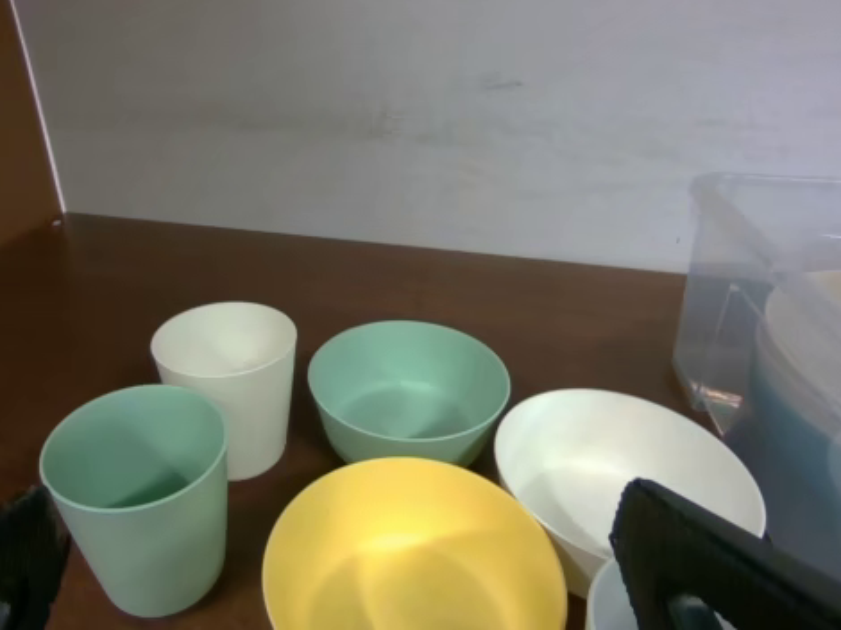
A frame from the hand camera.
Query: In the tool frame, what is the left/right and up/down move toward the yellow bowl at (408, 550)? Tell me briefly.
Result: The offset is 32 mm right and 161 mm down.
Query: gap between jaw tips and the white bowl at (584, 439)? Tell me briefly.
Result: 287 mm, roughly.
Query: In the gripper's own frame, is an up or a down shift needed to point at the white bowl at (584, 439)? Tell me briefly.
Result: You'd move down.
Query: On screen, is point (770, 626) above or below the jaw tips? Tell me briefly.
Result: In the picture, point (770, 626) is below the jaw tips.
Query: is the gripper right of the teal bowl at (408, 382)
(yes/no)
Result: No
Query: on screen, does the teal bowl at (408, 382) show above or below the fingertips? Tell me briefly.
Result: The teal bowl at (408, 382) appears above the fingertips in the shot.
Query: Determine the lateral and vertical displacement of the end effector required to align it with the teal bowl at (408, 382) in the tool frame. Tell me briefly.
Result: Go 44 mm right and 154 mm down.
